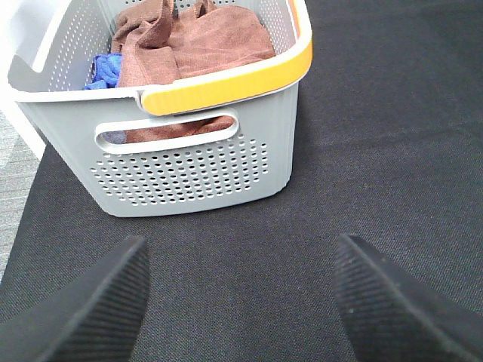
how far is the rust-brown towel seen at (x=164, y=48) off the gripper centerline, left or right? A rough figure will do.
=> 9 cm left
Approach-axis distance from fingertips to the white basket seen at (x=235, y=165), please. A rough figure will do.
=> 25 cm
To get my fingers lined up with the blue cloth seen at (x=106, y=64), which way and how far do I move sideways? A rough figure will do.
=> 17 cm left
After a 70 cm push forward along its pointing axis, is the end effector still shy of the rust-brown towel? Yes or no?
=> no
